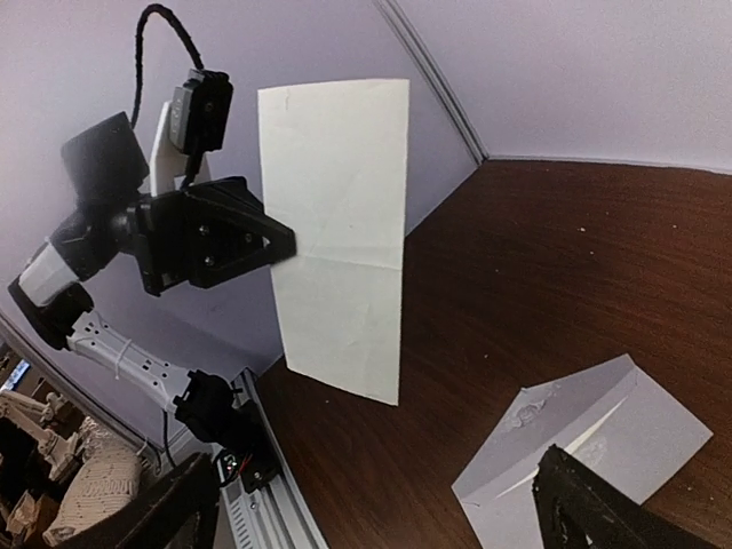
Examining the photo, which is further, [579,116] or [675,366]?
[579,116]

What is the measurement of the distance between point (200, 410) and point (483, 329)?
396 mm

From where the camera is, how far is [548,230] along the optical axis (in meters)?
0.547

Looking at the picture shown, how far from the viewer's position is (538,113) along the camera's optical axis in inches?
26.01

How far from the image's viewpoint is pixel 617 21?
15.55 inches

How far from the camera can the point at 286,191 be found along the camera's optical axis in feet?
0.684

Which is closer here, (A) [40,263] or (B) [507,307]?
(A) [40,263]

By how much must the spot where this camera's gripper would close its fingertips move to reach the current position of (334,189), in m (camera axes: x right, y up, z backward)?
(-0.020, 0.097, -0.101)

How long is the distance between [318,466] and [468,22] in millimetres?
786

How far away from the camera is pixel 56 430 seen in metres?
0.952

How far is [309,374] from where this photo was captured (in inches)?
10.20

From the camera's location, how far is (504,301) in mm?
497

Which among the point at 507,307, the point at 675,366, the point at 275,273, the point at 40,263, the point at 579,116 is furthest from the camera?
the point at 579,116

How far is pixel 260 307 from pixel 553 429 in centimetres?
58.2

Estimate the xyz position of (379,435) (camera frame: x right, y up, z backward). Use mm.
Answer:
(9, -201, -451)

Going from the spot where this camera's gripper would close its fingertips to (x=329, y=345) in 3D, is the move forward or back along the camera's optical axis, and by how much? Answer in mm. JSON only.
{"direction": "forward", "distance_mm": 147}

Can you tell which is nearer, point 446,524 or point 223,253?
point 223,253

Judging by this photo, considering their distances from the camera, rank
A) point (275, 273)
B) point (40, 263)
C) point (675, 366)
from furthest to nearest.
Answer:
point (40, 263), point (675, 366), point (275, 273)

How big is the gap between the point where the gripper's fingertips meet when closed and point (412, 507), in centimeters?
32.0

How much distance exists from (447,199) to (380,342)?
0.641 m

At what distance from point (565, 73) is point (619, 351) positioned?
47.0cm

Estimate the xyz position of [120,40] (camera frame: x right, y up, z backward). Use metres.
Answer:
(-0.448, 0.414, -0.505)

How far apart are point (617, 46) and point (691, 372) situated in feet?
1.508

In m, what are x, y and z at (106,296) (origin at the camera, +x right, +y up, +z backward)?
(-0.488, -0.045, -0.601)

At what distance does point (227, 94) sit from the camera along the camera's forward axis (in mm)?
223

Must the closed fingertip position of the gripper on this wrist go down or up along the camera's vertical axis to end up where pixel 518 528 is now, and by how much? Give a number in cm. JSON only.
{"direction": "down", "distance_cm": 16.9}

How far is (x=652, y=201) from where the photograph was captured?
17.58 inches
